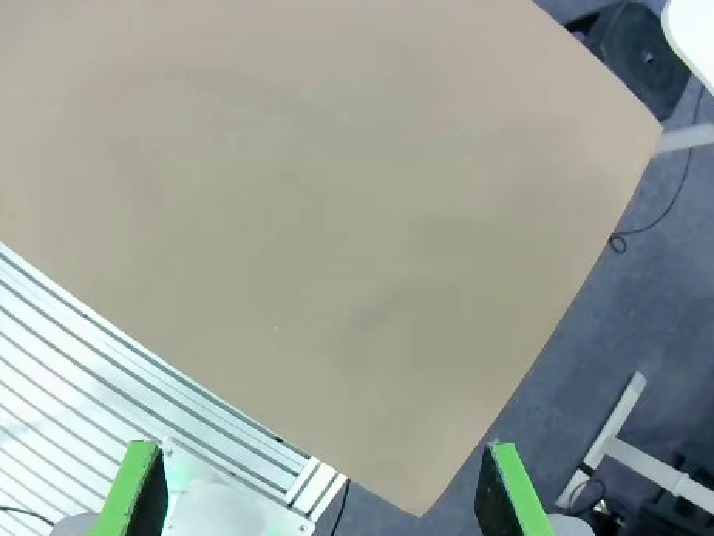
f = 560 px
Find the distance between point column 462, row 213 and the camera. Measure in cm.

61.3 centimeters

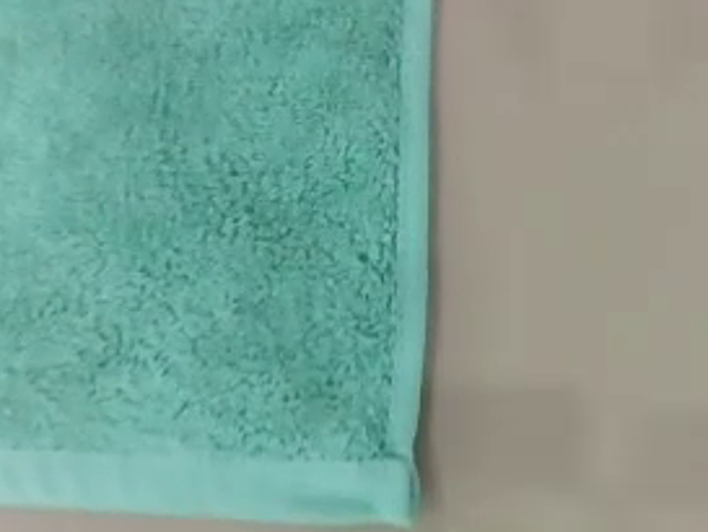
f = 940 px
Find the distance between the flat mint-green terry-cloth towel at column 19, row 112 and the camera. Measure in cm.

24.2 centimeters

